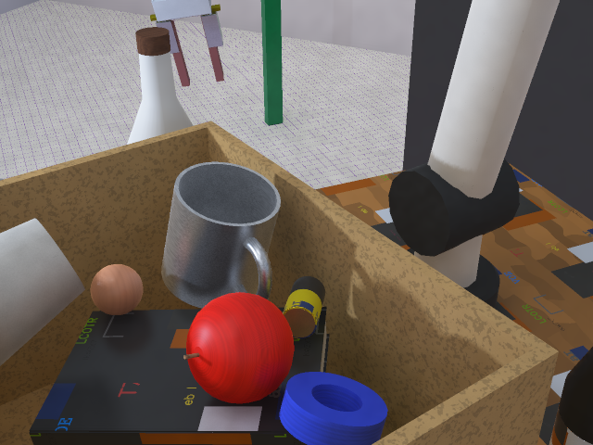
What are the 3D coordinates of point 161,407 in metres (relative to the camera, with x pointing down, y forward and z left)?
(0.122, 0.500, 0.089)

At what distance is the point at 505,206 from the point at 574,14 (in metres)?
0.830

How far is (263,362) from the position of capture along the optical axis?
0.459 metres

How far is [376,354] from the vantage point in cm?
58.4

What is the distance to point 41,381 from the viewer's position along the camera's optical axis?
71.7 cm

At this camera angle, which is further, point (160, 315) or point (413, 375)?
point (160, 315)

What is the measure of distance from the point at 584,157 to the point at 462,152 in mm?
887

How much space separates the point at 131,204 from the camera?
69.1 cm

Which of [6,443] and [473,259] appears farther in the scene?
[473,259]

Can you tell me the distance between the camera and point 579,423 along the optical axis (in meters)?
0.515

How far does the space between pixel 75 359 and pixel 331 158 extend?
2190mm

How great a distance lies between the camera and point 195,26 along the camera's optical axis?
4.006 m

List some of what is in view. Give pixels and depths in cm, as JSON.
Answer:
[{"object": "ball", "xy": [117, 289], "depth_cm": 57.0}]

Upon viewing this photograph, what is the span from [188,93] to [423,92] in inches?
58.29

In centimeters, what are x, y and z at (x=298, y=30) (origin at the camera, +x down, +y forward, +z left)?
(-96.4, 379.7, -1.2)

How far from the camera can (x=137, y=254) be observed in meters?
0.719

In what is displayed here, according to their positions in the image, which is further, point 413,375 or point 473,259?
point 473,259

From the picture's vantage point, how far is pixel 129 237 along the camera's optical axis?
2.314 feet
